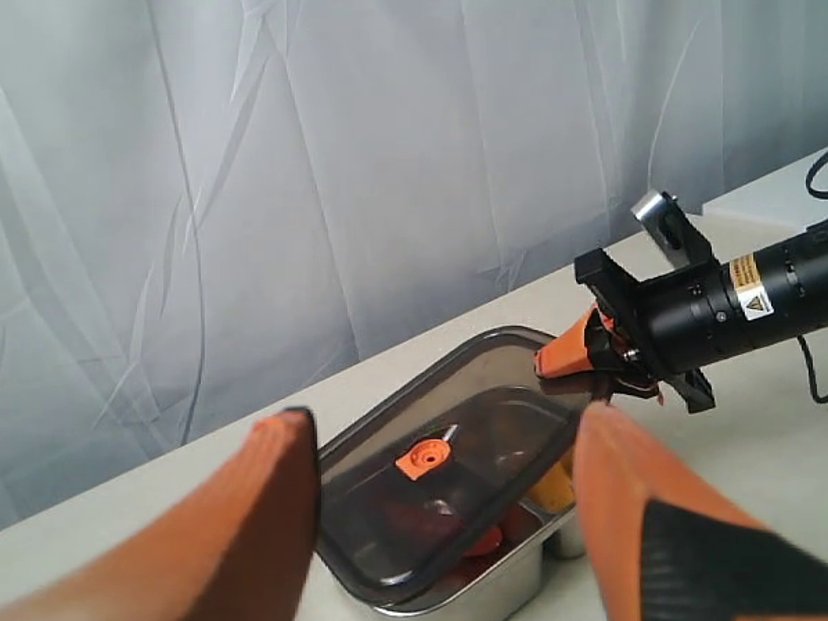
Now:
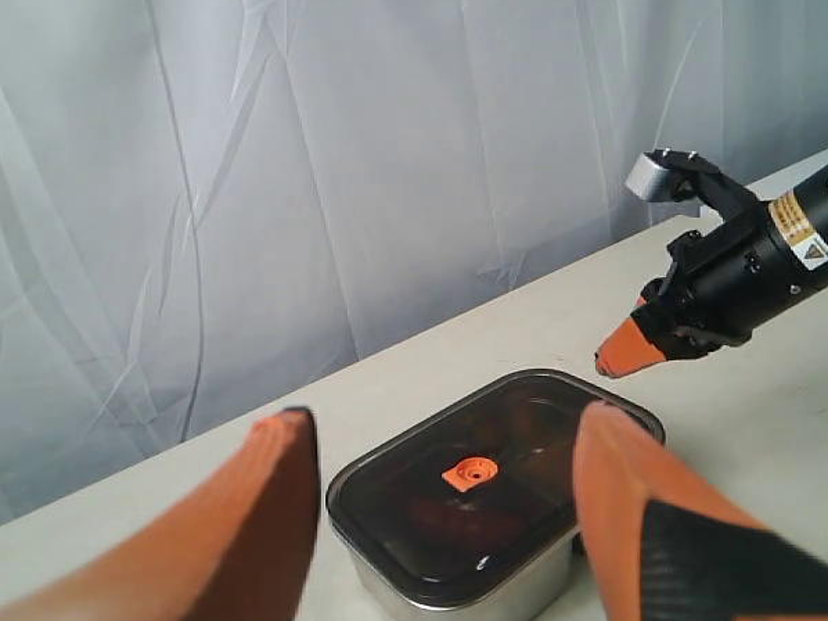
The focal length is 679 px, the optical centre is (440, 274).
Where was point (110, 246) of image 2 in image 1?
[111, 247]
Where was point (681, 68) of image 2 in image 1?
[680, 67]
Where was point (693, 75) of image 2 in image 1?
[692, 74]
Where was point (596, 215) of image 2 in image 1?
[595, 214]
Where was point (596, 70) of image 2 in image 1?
[595, 69]
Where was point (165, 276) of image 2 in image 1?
[166, 277]
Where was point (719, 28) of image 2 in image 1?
[718, 26]
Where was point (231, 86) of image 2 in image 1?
[231, 88]
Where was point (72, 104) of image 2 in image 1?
[73, 107]
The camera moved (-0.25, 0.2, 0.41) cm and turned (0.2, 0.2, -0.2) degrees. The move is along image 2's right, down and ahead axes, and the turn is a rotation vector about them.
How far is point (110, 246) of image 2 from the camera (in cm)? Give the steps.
In image 1: (111, 247)
Lens distortion: small
Corrected for the turn = (111, 247) rotated by (-0.2, -0.2, 0.2) degrees = (108, 248)
Shift in x = 108 − 110 = -2 px, too small to triangulate
Depth ≈ 68.2 cm
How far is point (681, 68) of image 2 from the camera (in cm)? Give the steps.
In image 1: (680, 67)
Lens distortion: small
Corrected for the turn = (680, 67) rotated by (-0.2, -0.2, 0.2) degrees = (678, 71)
Shift in x = 678 − 681 = -3 px, too small to triangulate
Depth ≈ 105.6 cm
